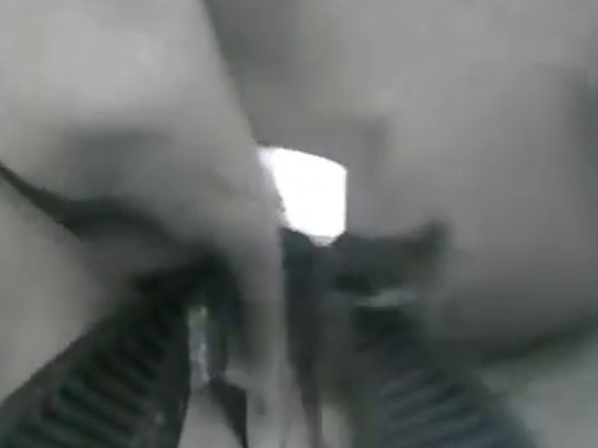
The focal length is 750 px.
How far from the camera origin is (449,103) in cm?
13.0

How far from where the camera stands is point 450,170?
0.134 m

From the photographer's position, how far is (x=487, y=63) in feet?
0.419

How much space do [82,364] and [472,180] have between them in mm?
74

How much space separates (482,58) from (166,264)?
66mm

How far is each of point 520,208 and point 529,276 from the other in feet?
0.045

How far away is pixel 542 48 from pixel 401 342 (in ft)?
0.187

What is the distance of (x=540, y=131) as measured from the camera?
0.132m

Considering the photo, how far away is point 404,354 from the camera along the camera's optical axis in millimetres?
106

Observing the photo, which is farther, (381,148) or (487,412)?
(381,148)

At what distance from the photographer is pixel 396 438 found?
9.1 cm

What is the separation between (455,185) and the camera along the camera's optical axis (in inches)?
5.32

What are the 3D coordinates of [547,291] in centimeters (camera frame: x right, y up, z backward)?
(4.6, -1.2, -14.2)

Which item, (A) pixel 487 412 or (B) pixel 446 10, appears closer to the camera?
(A) pixel 487 412

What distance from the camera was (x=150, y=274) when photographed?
0.136 m

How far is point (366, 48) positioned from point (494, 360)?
0.217 feet

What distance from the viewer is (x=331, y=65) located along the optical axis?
0.127 metres

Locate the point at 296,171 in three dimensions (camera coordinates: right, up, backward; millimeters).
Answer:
(0, 9, -135)

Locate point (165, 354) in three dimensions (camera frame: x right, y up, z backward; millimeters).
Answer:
(-19, -19, -109)
